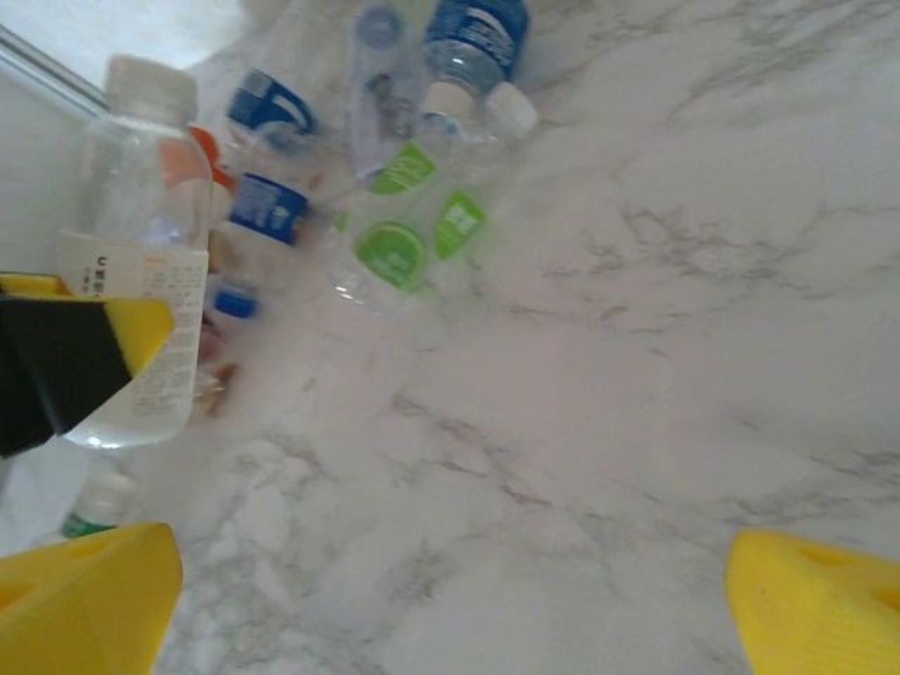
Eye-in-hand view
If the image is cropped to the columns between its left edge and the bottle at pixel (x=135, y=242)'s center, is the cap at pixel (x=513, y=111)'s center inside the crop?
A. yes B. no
B.
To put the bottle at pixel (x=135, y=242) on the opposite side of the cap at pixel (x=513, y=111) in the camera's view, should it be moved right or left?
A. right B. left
A.
